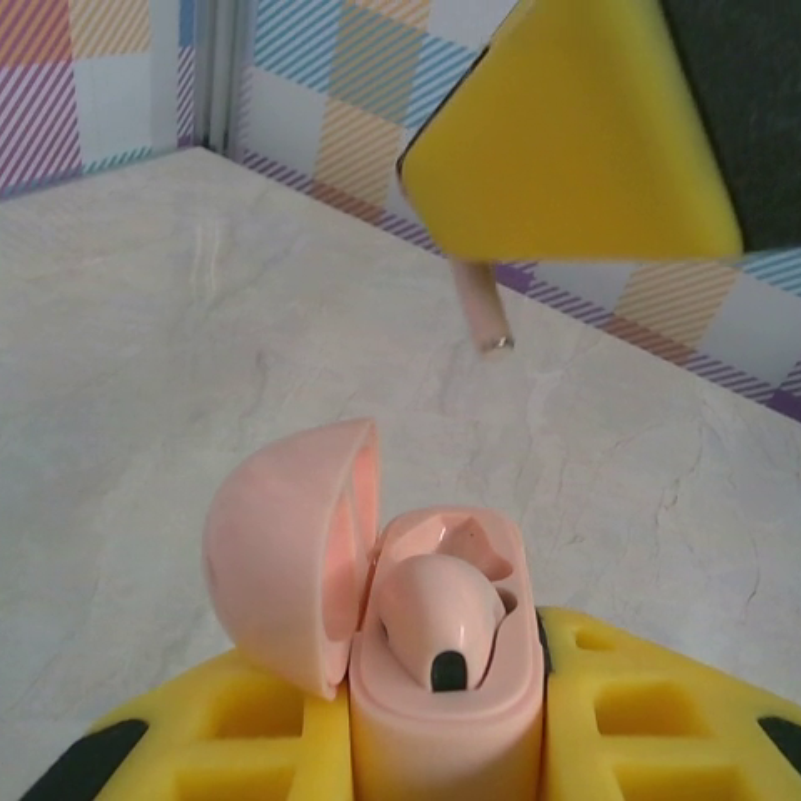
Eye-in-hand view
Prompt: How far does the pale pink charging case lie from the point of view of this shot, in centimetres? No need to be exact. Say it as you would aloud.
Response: six centimetres

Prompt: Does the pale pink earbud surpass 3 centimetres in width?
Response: no

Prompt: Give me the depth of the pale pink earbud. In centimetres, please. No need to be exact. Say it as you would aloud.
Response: six centimetres

